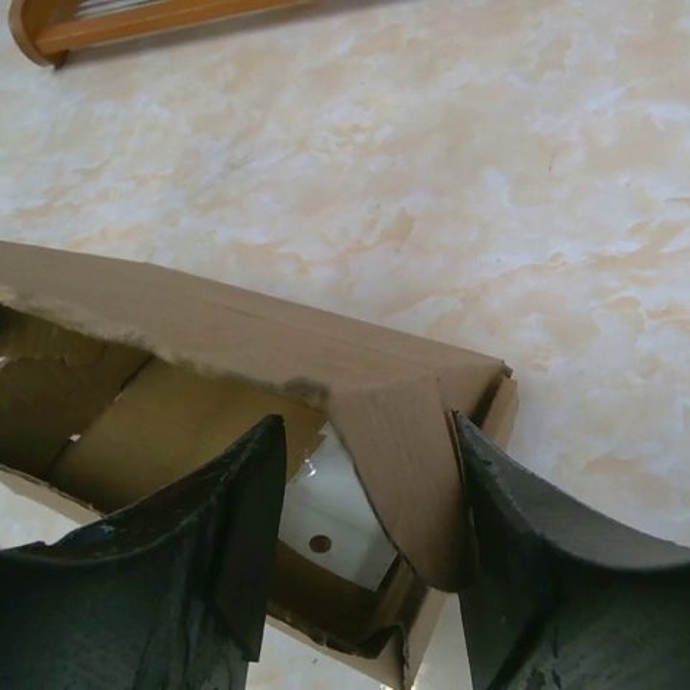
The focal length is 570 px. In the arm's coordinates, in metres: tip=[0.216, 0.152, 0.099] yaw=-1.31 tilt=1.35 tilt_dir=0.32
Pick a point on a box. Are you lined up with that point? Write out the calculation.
Box: at (131, 370)
Spot straight below the gripper: (424, 497)
Gap right in the image: about -0.139 m
Gap up in the image: about 0.065 m
Image right, in the arm's axes = (cos(yaw), sin(yaw)) = (cos(-1.31), sin(-1.31)) = (0.258, -0.966)
Image up, in the arm's axes = (-sin(yaw), cos(yaw)) = (0.966, 0.258)
Move = gap right * image right + gap up * image up = -0.139 * (0.258, -0.966) + 0.065 * (0.966, 0.258) = (0.027, 0.151) m
New position = tip + move = (0.216, 0.152) + (0.027, 0.151) = (0.243, 0.303) m
Distance to move = sqrt(0.027^2 + 0.151^2) = 0.153 m
Lined up (within 0.02 m)? 0.153 >= 0.02, so no
